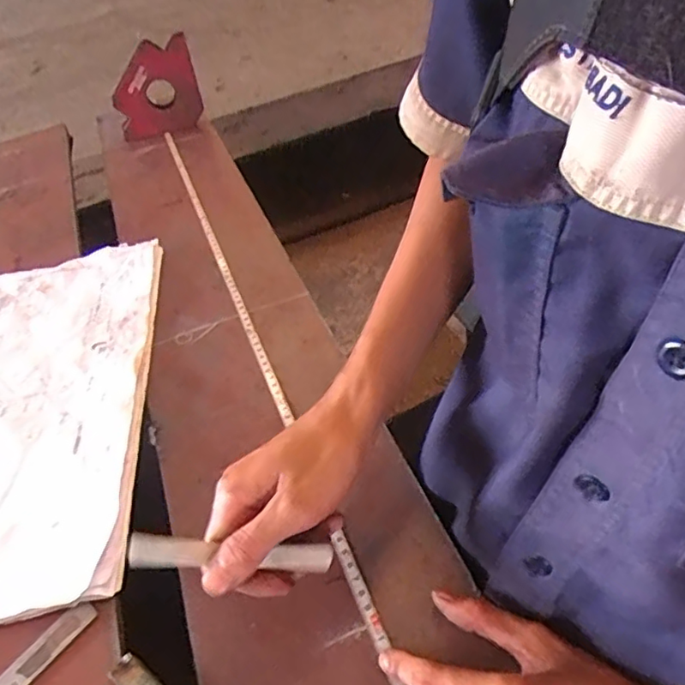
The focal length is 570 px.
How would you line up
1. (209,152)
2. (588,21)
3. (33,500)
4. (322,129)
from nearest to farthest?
(588,21), (33,500), (209,152), (322,129)

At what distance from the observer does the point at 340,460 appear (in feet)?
1.07

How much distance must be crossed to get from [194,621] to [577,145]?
0.35 metres

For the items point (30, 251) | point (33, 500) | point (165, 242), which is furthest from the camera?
point (30, 251)

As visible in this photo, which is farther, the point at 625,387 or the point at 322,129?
the point at 322,129

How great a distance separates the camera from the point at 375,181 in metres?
2.25

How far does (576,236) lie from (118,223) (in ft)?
2.15

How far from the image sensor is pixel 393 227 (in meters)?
2.28

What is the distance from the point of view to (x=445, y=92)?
0.34 metres

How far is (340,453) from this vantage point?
1.070ft

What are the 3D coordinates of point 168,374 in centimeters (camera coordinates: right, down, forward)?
(-15.9, 2.9, 52.8)

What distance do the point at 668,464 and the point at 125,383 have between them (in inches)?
17.42

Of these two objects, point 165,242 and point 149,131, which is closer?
point 165,242

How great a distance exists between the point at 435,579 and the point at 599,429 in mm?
192

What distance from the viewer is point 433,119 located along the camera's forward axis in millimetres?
359

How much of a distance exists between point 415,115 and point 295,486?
244mm

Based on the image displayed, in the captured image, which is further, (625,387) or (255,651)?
(255,651)

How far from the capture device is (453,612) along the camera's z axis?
0.34 metres

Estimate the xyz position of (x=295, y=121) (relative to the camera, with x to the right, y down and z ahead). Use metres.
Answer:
(-0.164, -0.774, 2.003)

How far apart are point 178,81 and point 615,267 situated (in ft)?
2.94

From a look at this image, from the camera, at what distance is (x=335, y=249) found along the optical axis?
214.5 centimetres

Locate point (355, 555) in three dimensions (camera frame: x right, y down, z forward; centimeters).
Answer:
(0.9, 14.5, 39.1)

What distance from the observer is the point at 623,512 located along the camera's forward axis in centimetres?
23.9
